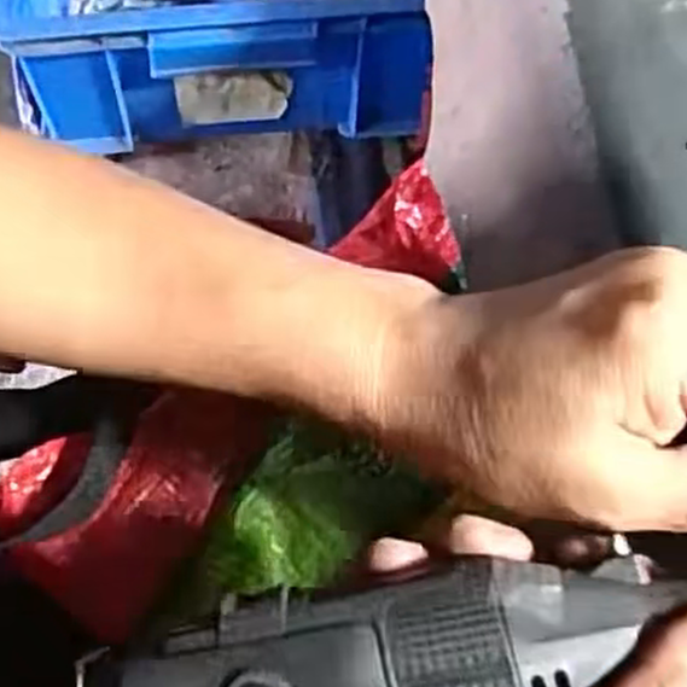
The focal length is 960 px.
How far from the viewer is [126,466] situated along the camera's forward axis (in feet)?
1.388

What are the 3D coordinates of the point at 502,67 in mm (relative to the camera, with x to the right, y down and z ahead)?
(69, -120, 414)

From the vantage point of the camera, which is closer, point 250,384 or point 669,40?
point 250,384

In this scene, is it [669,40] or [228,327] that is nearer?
[228,327]

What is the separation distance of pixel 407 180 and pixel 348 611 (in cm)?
26.6

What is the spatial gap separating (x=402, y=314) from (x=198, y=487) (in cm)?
17.1

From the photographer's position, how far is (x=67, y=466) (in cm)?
41.5

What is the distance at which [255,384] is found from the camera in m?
0.301

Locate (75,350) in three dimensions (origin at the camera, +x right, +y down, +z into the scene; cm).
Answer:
(-9.0, 0.3, 31.7)

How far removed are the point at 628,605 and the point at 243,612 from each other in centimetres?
9.7

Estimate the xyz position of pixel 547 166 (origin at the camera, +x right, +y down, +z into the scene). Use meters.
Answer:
(0.076, -0.068, 0.370)

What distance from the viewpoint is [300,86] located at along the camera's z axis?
2.112 ft

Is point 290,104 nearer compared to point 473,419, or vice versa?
point 473,419

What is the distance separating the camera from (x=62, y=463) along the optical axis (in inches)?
16.32

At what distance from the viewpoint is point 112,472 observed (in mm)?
421

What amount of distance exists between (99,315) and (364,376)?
9.3cm

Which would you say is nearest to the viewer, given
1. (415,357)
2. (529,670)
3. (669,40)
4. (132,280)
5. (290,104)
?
(529,670)

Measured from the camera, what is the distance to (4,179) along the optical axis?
12.41 inches

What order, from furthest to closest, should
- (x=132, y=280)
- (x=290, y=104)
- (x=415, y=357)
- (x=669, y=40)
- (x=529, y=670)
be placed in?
(x=290, y=104)
(x=669, y=40)
(x=132, y=280)
(x=415, y=357)
(x=529, y=670)

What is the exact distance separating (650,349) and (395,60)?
1.380ft

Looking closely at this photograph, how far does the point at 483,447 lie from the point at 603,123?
13.6 centimetres

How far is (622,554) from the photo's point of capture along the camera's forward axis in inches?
10.44

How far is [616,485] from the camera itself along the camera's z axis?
0.254 metres
